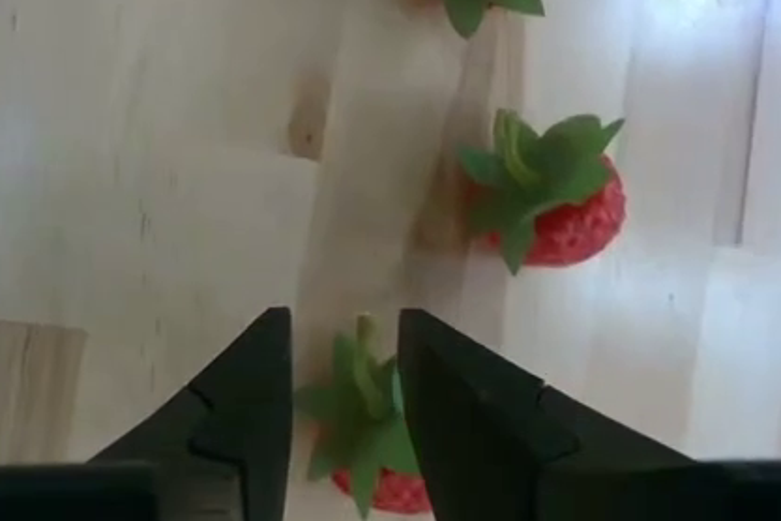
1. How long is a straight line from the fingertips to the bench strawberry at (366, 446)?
1.1 in
